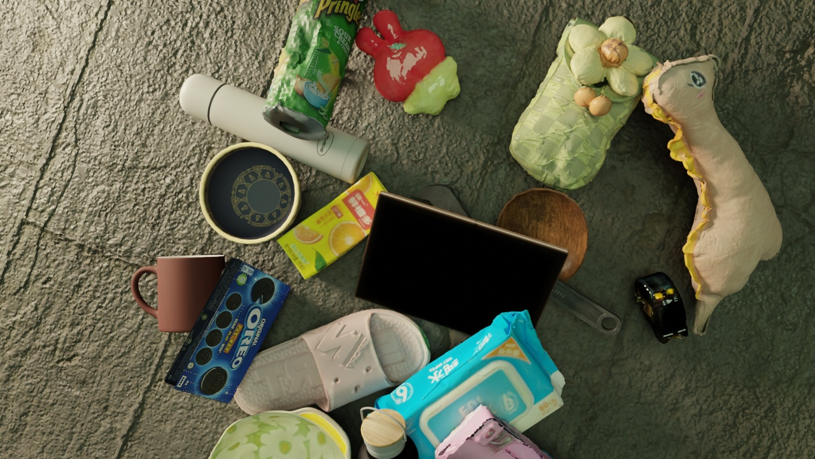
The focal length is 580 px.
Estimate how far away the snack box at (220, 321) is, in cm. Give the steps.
Edge pixels: (261, 270), (194, 394)
True size parallel to the image plane ~ 15.7 cm
Size in pixels = sqrt((261 - 194)**2 + (394 - 270)**2) = 141 px
Distance = focal length * true size / size in pixels = 580 * 15.7 / 141 = 64.6 cm
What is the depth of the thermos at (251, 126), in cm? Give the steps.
Edge pixels: (181, 87), (365, 164)
True size parallel to the image plane ~ 23.2 cm
Size in pixels = sqrt((365 - 181)**2 + (164 - 87)**2) = 199 px
Distance = focal length * true size / size in pixels = 580 * 23.2 / 199 = 67.6 cm
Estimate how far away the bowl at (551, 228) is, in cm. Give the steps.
Edge pixels: (507, 201), (581, 264)
True size parallel to the image plane ~ 10.9 cm
Size in pixels = sqrt((581 - 507)**2 + (264 - 201)**2) = 97 px
Distance = focal length * true size / size in pixels = 580 * 10.9 / 97 = 65.2 cm
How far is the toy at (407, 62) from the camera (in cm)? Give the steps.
Edge pixels: (360, 28), (440, 112)
True size parallel to the image plane ~ 13.3 cm
Size in pixels = sqrt((440 - 360)**2 + (112 - 28)**2) = 116 px
Distance = focal length * true size / size in pixels = 580 * 13.3 / 116 = 66.5 cm
